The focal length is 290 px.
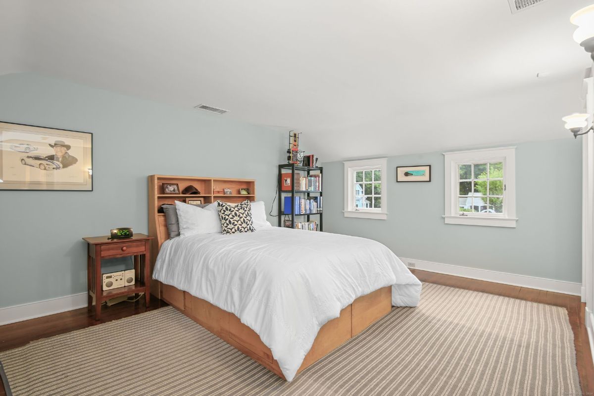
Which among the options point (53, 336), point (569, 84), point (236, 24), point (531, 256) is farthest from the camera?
point (531, 256)

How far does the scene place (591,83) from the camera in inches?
94.3

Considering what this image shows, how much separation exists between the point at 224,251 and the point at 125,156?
193cm

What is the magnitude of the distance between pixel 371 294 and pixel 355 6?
2.24 m

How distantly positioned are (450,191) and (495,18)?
2.88 meters

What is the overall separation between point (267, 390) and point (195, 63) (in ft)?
8.50

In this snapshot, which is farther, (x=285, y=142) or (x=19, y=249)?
(x=285, y=142)

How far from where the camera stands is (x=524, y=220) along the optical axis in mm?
3777

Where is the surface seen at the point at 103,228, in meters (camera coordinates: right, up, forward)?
(-2.17, -0.34, 3.31)

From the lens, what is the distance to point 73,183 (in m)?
3.08

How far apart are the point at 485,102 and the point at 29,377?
15.9ft

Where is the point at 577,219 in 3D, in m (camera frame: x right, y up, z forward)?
(3.26, -0.25, 3.41)

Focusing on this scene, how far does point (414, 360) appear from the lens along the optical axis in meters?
2.11

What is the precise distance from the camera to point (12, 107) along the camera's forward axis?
2756 millimetres

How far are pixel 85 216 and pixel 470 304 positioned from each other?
4.26 metres

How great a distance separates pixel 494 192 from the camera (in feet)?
13.5

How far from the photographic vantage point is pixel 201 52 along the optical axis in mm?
2400

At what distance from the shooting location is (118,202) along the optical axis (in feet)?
11.2

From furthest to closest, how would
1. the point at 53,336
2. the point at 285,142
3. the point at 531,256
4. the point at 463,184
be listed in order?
the point at 285,142 > the point at 463,184 > the point at 531,256 > the point at 53,336

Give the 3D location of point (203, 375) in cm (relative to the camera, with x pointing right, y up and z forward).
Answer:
(-62, -117, 194)

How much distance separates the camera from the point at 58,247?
118 inches

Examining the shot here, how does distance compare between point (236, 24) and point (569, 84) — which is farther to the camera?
point (569, 84)
